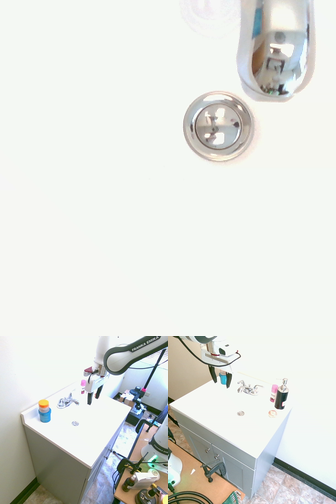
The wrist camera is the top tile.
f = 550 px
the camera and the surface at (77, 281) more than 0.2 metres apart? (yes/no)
Yes
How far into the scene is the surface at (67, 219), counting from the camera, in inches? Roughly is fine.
Looking through the camera, the surface at (67, 219) is about 18 inches away.
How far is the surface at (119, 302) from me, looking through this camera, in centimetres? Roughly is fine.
In camera coordinates, the surface at (119, 302) has a depth of 44 centimetres.
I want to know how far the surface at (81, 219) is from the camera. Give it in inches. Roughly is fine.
The range from the camera to the surface at (81, 219) is 18 inches.
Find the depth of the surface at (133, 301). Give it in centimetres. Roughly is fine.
In this image, the depth of the surface at (133, 301) is roughly 44 centimetres.
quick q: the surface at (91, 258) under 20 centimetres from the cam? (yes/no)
No
